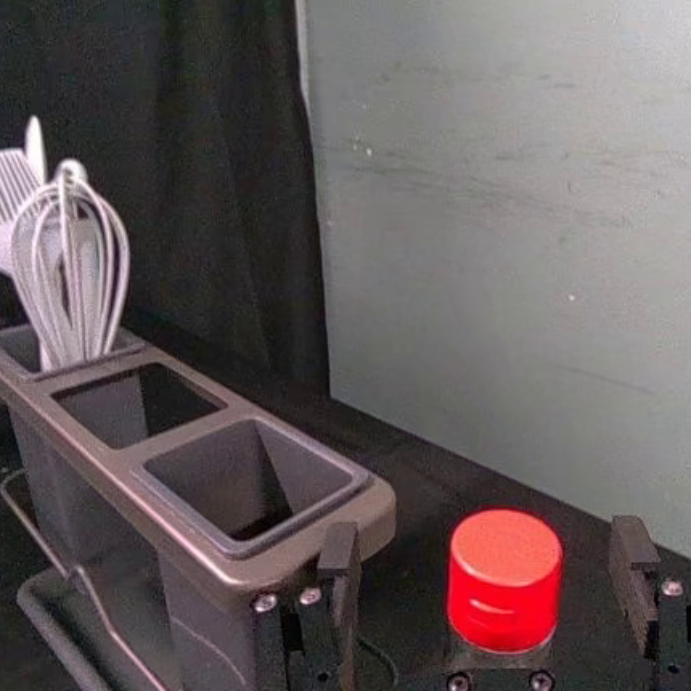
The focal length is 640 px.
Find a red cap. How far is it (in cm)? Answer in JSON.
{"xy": [505, 563], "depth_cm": 16.0}
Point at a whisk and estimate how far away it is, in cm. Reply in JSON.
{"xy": [81, 282], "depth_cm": 28.0}
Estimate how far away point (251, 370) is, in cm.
62.7
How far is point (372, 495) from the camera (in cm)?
19.6
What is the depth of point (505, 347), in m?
0.818
